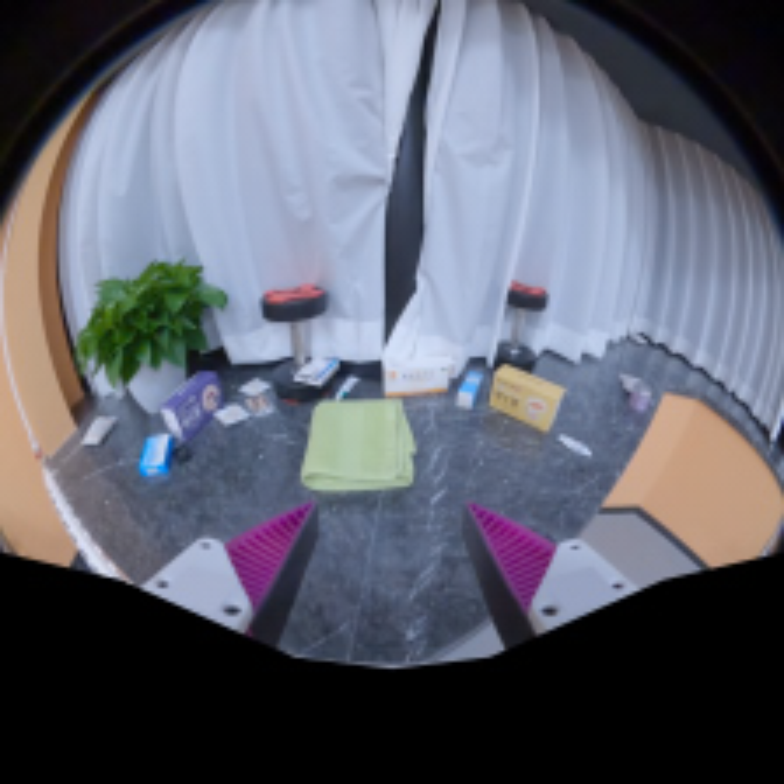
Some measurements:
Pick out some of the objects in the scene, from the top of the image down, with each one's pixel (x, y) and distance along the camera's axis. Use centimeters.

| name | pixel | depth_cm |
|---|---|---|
| white orange box | [428, 376] | 77.7 |
| blue box | [470, 386] | 75.8 |
| white packet | [253, 386] | 80.5 |
| purple box | [201, 397] | 63.0 |
| yellow box | [533, 400] | 65.8 |
| white packet | [232, 414] | 68.5 |
| green folded towel | [362, 442] | 56.0 |
| blue box | [155, 460] | 49.4 |

